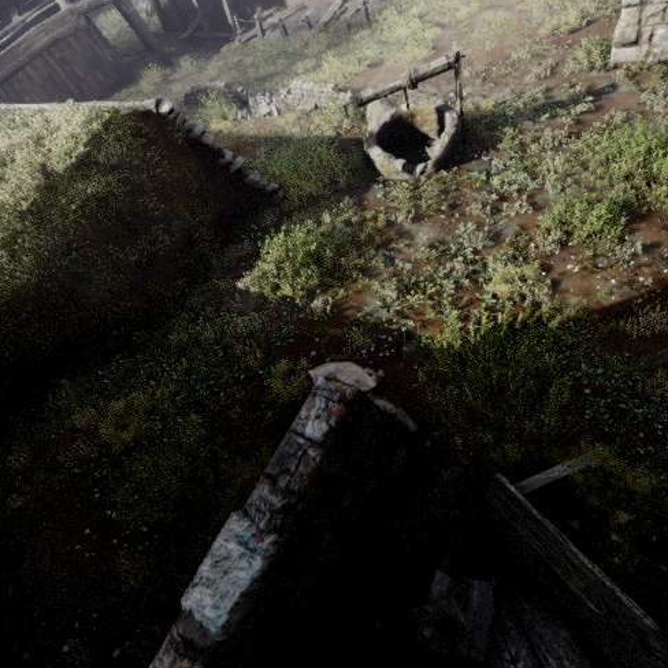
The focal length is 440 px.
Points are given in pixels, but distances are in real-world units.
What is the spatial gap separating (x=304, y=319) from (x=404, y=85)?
17.3 feet

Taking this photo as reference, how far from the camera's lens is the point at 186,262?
8.78 m

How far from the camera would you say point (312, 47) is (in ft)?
57.2

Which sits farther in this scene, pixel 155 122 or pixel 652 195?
pixel 155 122

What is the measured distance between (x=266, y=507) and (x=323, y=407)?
2.97ft

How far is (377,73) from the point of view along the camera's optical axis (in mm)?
14759

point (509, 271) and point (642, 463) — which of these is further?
point (509, 271)

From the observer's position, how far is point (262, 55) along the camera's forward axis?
737 inches

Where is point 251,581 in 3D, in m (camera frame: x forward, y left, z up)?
(3.00, 0.60, -1.77)

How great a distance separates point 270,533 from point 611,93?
1180cm

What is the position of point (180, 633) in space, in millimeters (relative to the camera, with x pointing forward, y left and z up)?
(2946, 1106, -2145)

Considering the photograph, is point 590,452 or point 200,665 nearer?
point 200,665

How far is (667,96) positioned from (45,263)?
1251 centimetres

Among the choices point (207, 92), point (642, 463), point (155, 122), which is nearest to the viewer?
point (642, 463)

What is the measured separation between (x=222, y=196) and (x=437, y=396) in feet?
21.2

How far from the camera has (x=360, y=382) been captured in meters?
3.81

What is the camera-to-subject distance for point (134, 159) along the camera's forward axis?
822 centimetres

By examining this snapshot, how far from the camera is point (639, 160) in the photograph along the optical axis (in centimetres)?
788

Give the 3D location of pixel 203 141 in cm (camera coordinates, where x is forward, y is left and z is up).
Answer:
(904, 273, 395)

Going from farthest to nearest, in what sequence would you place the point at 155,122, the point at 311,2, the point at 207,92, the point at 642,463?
1. the point at 311,2
2. the point at 207,92
3. the point at 155,122
4. the point at 642,463

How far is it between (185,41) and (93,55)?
6.96 metres

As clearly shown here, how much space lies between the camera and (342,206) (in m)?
9.64

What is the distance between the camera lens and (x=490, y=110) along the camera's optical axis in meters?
11.3
